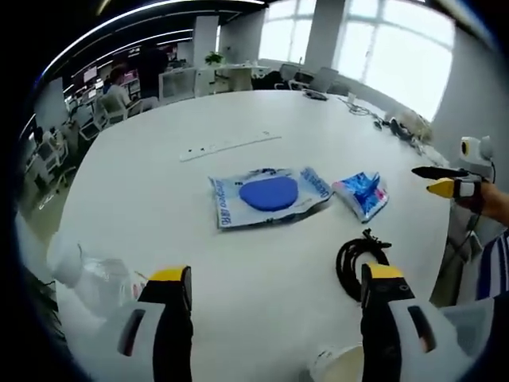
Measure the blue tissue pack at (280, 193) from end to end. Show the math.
Actual span ≈ 20.9 cm
Endpoints: (214, 202), (330, 187)
Span in pixels = √((330 − 214)² + (202 − 187)²) = 117 px
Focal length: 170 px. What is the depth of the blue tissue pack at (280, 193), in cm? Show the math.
Distance = focal length × actual span ÷ span in pixels = 170 × 20.9 ÷ 117 = 30.4 cm
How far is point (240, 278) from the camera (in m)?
0.205
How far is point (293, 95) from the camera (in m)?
0.894
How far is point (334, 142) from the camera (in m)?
0.511
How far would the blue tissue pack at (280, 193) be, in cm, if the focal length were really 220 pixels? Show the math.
Distance = focal length × actual span ÷ span in pixels = 220 × 20.9 ÷ 117 = 39.3 cm
